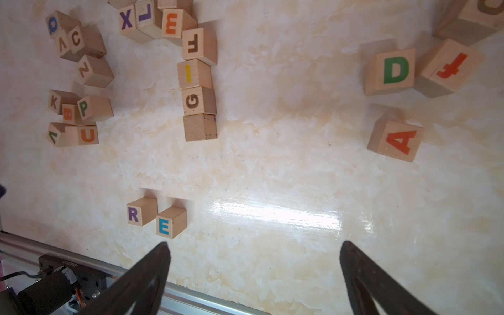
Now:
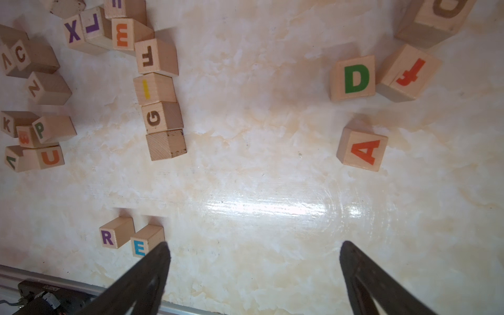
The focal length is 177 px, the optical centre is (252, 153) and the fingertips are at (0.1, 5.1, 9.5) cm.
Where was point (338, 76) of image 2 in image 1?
[377, 68]
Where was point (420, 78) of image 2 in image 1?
[461, 72]
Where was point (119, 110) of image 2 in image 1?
[156, 95]
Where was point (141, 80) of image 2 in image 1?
[185, 65]
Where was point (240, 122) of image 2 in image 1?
[272, 111]
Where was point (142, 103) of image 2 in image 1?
[183, 87]
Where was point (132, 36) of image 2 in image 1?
[181, 25]
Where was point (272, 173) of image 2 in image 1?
[299, 162]
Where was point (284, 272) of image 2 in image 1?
[305, 264]
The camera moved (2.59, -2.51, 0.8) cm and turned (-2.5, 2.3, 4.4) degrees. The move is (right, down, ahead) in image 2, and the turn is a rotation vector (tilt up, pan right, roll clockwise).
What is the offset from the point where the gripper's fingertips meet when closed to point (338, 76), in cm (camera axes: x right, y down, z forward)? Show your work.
In image 1: (377, 68)
Lens distortion: small
Without the rotation = (377, 68) rotated by (2.5, -2.3, -4.4) degrees = (362, 52)
Shift in x = 362 - 338 = 24 px
Pixels from centre = 362 - 252 = 110 px
Depth = (focal length * move right - pixels from centre * move ahead) / shift = (177 * 2.59 - 110 * 0.8) / 24 = (458.43 - 88) / 24 = 370.43 / 24 = 15.4 cm
Right of the camera ~ 7.6 cm
Down from the camera ~ -6.2 cm
Offset = (right, down, depth) - fingertips = (7.6, -6.2, 15.4) - (0.1, 5.1, 9.5) = (7.5, -11.3, 5.9) cm
If I closed now, would that point be between the fingertips? no
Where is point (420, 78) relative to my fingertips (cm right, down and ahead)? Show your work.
In image 1: (461, 72)
Lens distortion: small
Without the rotation = (461, 72) rotated by (2.5, -2.3, -4.4) degrees = (442, 51)
Shift in y = 51 - 78 = -27 px
Pixels from centre = 51 - 153 = -102 px
Depth = (focal length * move down - pixels from centre * move ahead) / shift = (177 * (-2.51) - (-102) * 0.8) / (-27) = (-444.27 - (-81.6)) / (-27) = -362.67 / (-27) = 13.4 cm
Right of the camera ~ 12.8 cm
Down from the camera ~ -5.3 cm
Offset = (right, down, depth) - fingertips = (12.8, -5.3, 13.4) - (0.1, 5.1, 9.5) = (12.7, -10.4, 3.9) cm
If I closed now, would that point be between the fingertips? no
